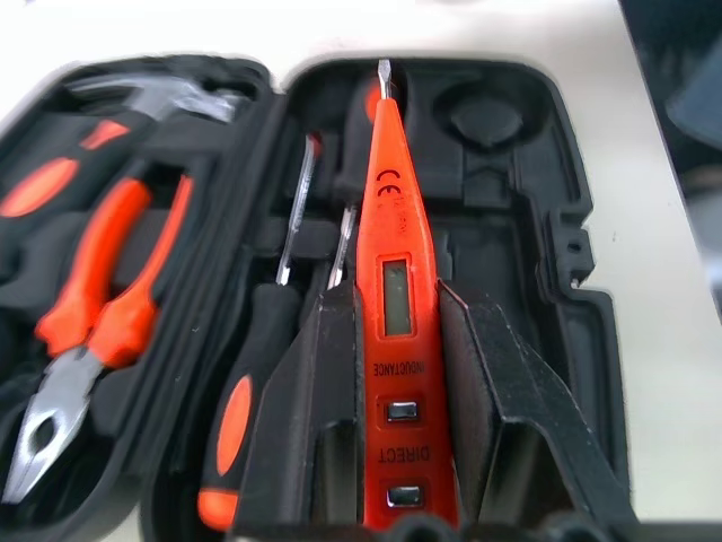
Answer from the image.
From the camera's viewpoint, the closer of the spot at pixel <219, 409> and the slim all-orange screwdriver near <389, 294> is the slim all-orange screwdriver near <389, 294>.
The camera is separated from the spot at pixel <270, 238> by 7 inches.
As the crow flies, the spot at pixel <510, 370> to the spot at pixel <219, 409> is 4 inches.
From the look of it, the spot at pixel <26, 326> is 7 inches from the camera.
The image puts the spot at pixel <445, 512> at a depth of 3 inches.
